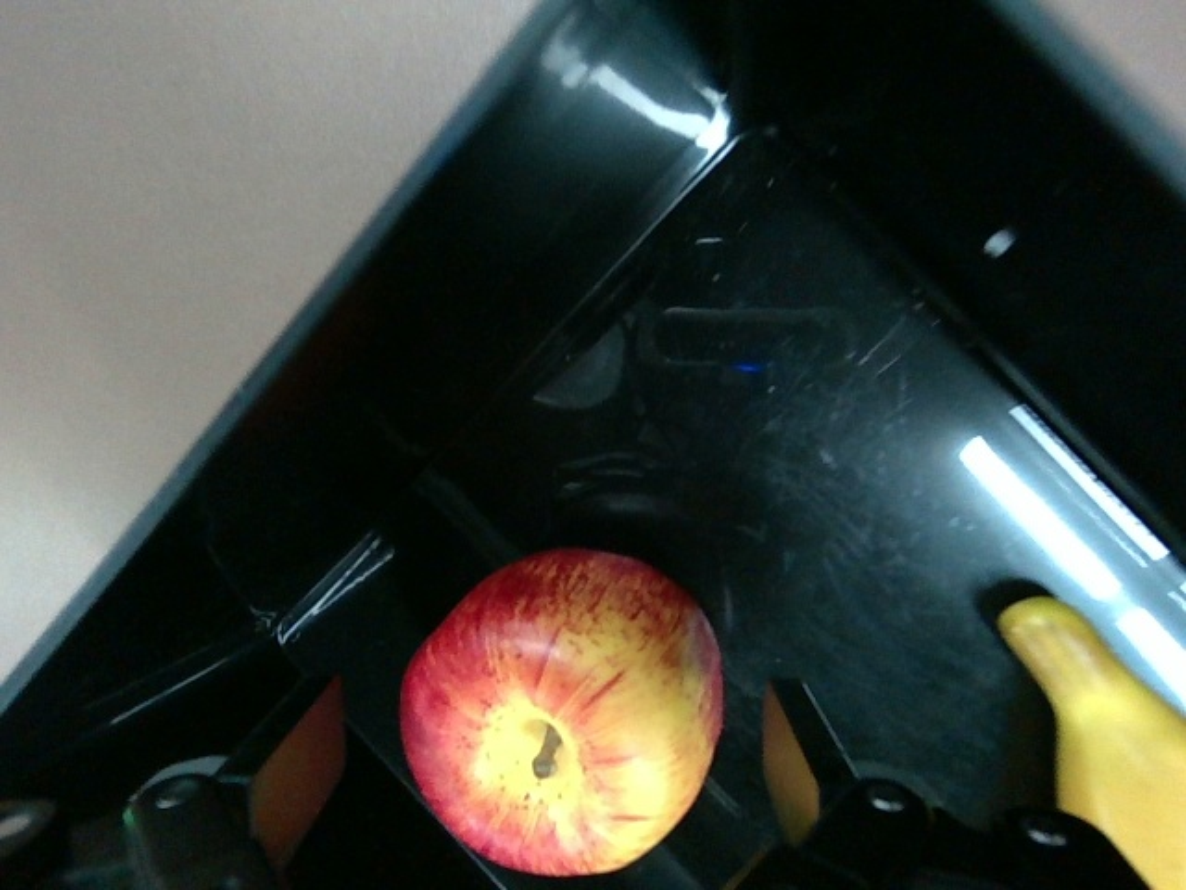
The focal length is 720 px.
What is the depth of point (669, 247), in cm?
19.2
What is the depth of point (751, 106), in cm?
17.4
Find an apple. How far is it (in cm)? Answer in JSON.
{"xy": [562, 711], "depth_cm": 14.3}
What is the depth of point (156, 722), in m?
0.191
